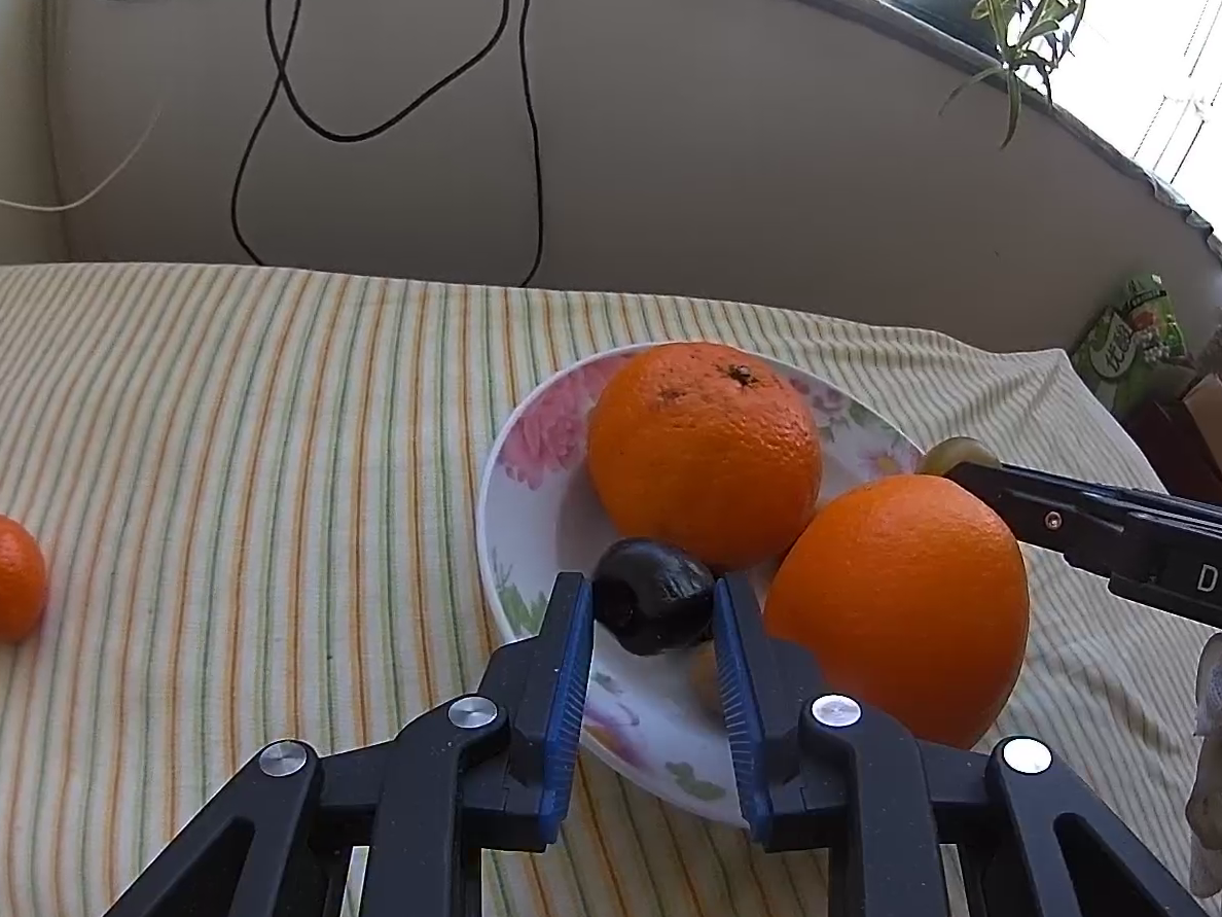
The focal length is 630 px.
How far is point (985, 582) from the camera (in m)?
0.115
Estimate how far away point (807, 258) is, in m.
0.559
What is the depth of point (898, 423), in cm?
30.5
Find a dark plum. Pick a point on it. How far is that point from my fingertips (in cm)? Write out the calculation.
Where the fingertips would meet: at (652, 594), depth: about 13.1 cm
Dark plum: at (651, 595), depth: about 11.1 cm
Forward = object depth - fingertip depth = 11.1 - 13.1 = -2.0 cm
Right of the fingertips: about 0.0 cm
Down from the fingertips: about -0.5 cm
Total distance = sqrt(forward^2 + right^2 + down^2) = sqrt((-2.0)^2 + 0.0^2 + (-0.5)^2) = 2.1 cm
